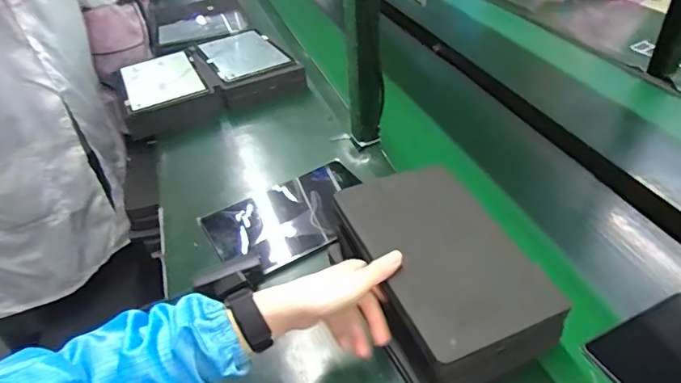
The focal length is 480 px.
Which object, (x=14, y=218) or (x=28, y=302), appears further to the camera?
(x=28, y=302)

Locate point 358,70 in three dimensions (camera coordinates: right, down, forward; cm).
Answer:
(2.9, -19.4, 77.2)

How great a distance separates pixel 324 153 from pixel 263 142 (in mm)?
145

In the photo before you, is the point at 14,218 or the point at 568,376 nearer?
the point at 568,376

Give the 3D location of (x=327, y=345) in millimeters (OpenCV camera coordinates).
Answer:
(-15, 185, 577)

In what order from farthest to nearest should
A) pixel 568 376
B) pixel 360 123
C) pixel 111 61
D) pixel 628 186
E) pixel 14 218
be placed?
pixel 111 61 → pixel 14 218 → pixel 360 123 → pixel 628 186 → pixel 568 376

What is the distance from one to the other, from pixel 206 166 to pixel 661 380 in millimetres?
755

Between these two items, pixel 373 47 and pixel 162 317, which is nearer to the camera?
pixel 162 317

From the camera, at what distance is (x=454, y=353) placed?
0.438 meters

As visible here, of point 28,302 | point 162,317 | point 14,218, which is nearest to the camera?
point 162,317

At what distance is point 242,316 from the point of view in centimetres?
44.5

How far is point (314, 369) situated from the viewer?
1.824ft

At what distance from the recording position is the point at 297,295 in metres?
0.472

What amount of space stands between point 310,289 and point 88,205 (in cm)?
78.3

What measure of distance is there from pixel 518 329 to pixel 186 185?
639 mm

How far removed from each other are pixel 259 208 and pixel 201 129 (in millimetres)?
326

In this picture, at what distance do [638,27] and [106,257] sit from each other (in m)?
1.645

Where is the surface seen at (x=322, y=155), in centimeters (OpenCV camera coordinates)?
(-3.3, -6.6, 87.7)

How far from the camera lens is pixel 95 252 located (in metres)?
1.078

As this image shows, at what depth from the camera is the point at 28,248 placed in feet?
3.175

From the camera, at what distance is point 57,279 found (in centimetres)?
102.0

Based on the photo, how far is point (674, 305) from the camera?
0.564m

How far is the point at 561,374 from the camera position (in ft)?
1.682
